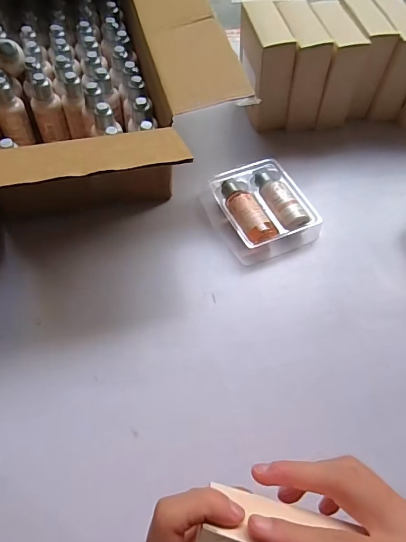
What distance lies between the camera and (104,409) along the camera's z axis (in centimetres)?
31.1

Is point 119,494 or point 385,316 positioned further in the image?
point 385,316

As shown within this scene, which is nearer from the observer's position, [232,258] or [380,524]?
[380,524]

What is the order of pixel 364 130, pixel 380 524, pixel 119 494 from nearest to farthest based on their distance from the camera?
pixel 380 524
pixel 119 494
pixel 364 130

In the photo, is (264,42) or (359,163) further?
(359,163)

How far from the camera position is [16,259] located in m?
0.372

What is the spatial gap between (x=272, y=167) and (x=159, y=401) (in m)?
0.263

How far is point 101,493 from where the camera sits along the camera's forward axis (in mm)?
285

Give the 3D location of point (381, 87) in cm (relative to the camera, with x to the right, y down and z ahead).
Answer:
(21.1, -21.6, 47.6)

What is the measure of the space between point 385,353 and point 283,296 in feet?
0.318

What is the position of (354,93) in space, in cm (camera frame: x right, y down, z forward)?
(17.2, -20.2, 45.9)

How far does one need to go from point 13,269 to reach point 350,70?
1.306 ft

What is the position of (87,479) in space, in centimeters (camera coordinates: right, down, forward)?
(-8.1, 14.7, 28.8)

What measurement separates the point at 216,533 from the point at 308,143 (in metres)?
0.432

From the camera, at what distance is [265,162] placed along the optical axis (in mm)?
429

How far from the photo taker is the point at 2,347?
1.106 ft

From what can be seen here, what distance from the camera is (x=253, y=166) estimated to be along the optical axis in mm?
430

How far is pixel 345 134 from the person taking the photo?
1.669 feet

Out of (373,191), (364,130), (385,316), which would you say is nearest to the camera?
(385,316)

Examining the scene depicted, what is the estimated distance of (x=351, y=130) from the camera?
513mm

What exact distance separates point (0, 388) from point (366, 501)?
27.1 cm

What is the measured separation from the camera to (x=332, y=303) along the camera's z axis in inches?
14.53

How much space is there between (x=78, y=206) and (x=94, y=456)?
219 millimetres
